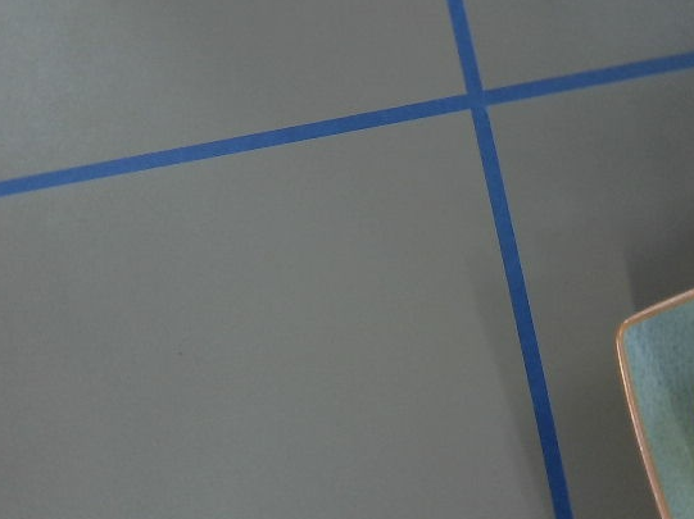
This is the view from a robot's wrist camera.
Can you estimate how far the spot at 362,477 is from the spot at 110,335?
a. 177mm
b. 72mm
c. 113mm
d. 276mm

a. 177mm

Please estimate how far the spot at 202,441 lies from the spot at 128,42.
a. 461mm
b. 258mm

b. 258mm

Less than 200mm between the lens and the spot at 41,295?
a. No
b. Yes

a. No

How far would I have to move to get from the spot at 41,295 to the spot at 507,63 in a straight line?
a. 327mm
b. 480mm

a. 327mm

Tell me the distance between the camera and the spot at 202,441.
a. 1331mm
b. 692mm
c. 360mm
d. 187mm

c. 360mm

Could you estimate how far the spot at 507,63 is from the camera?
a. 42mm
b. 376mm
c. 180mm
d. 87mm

b. 376mm

